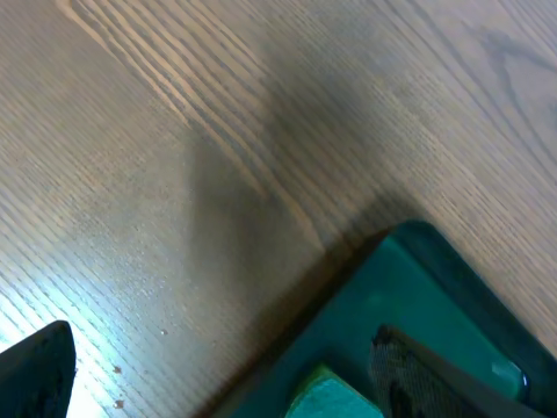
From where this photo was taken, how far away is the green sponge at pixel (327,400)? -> Roughly 0.236 m.
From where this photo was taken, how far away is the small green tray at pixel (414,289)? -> Roughly 0.286 m.
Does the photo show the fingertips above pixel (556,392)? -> Yes.
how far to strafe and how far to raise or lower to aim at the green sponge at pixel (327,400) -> Move the gripper 0.066 m to the right and 0.139 m down.
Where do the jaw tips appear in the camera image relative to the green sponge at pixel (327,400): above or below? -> The jaw tips appear above the green sponge at pixel (327,400) in the camera image.
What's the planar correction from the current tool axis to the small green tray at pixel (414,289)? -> Aligning the claw with the small green tray at pixel (414,289) in the gripper frame takes 0.146 m to the right and 0.108 m down.
